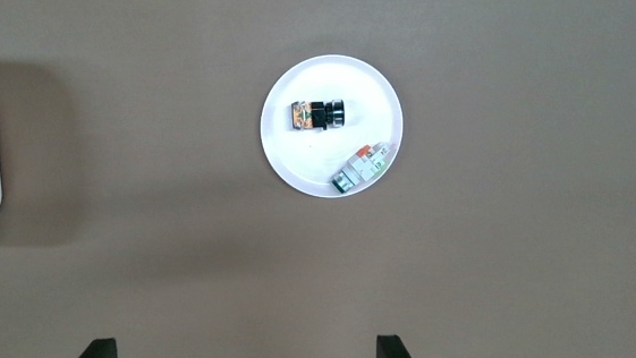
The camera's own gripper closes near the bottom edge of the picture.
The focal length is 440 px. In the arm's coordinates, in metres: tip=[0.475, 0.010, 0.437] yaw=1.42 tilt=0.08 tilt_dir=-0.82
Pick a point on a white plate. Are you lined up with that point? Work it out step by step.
White plate: at (307, 158)
Spot straight below the gripper: (280, 171)
Offset right in the image ≈ 0.036 m
Offset up in the image ≈ 0.017 m
Image right, in the arm's axes = (cos(yaw), sin(yaw)) = (cos(1.42), sin(1.42)) = (0.150, 0.989)
Image up, in the arm's axes = (-sin(yaw), cos(yaw)) = (-0.989, 0.150)
Move = offset right × image right + offset up × image up = 0.036 × (0.150, 0.989) + 0.017 × (-0.989, 0.150) = (-0.011, 0.038) m
Target = tip + move = (0.475, 0.010) + (-0.011, 0.038) = (0.464, 0.048) m
Length of the move = √((-0.011)² + 0.038²) = 0.040 m
Lined up (within 0.02 m)? 0.040 ≥ 0.02, so no
